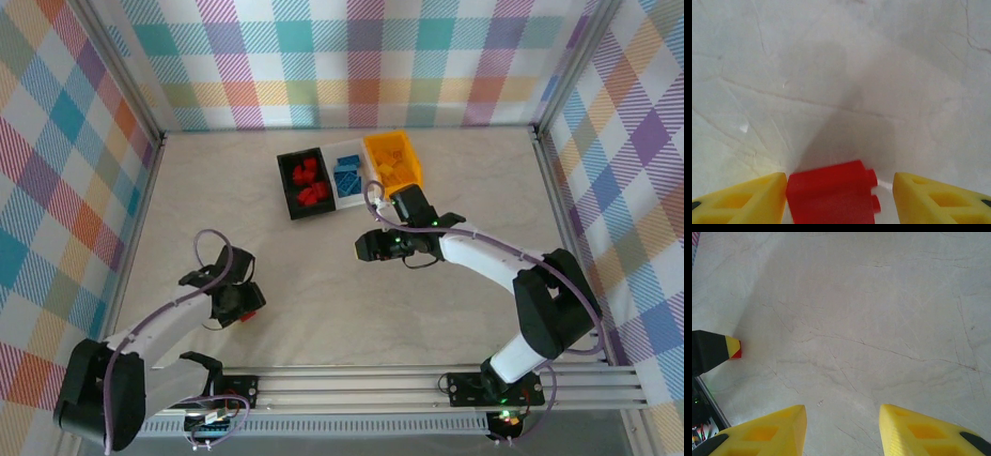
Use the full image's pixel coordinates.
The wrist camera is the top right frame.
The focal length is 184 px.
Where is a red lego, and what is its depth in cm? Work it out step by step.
Position in the image: (830, 194)
Opposite edges: (786, 191), (870, 191)
Span in pixels = 870 - 786 = 84 px
Actual span ~ 3.8 cm
Depth = focal length * actual span / span in pixels = 184 * 3.8 / 84 = 8.3 cm
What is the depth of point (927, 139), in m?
0.101
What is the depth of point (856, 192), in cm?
8.3
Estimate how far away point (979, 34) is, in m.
0.091
